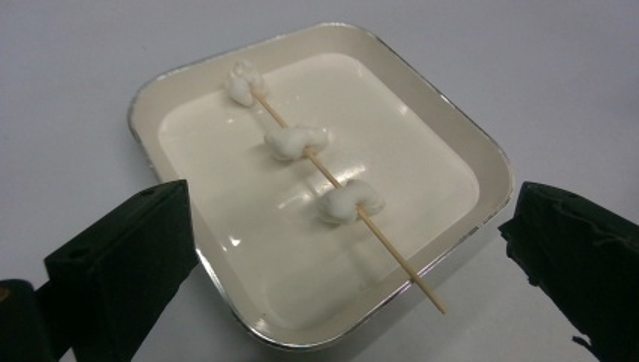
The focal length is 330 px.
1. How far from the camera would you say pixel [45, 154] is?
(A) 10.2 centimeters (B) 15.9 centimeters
(B)
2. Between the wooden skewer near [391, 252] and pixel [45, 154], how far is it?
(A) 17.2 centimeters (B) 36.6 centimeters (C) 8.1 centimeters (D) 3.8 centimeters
(A)
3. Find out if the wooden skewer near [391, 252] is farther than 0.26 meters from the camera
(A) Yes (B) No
(B)
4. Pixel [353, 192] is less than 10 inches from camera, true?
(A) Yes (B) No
(A)
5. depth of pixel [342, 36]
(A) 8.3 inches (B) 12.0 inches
(A)
